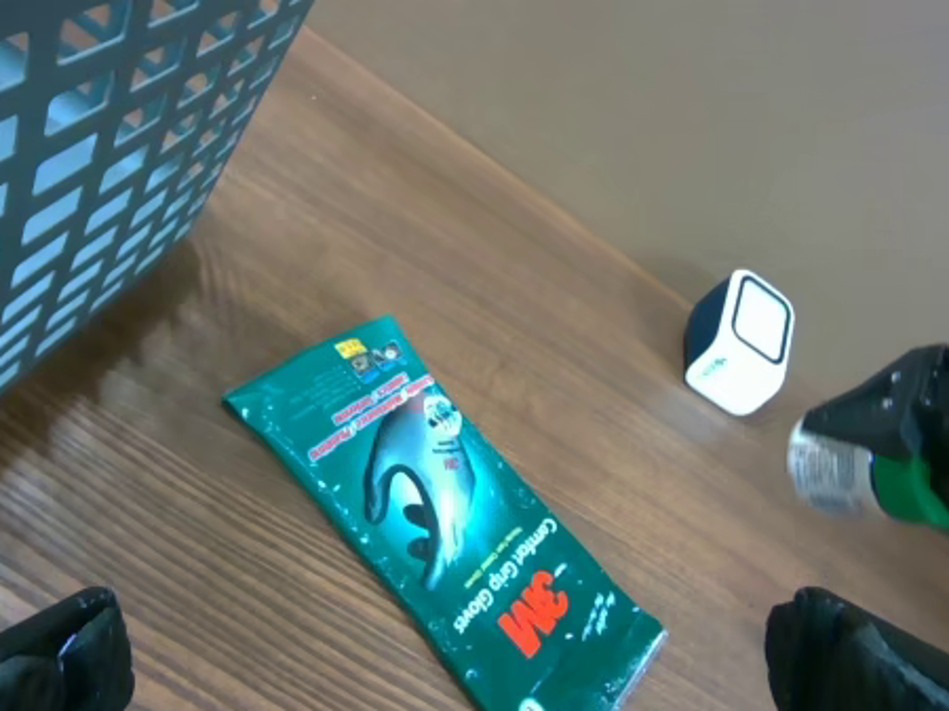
Please say whether the bottle seen at (855, 471) lies to the right of the robot's hand. (yes/no)
Answer:
Yes.
Along the approach direction, how far must the gripper still advance to reach the bottle seen at (855, 471) (mm)? No need to be exact.
Answer:
The bottle seen at (855, 471) is 259 millimeters ahead.
